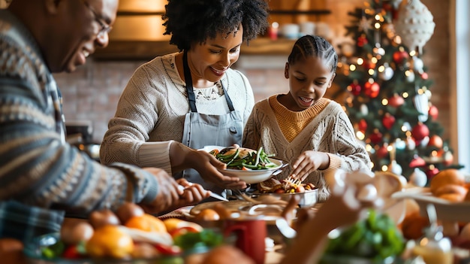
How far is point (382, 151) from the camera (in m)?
5.098
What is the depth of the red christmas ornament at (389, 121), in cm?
515.6
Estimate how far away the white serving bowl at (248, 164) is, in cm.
201.6
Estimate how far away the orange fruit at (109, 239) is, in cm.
96.3
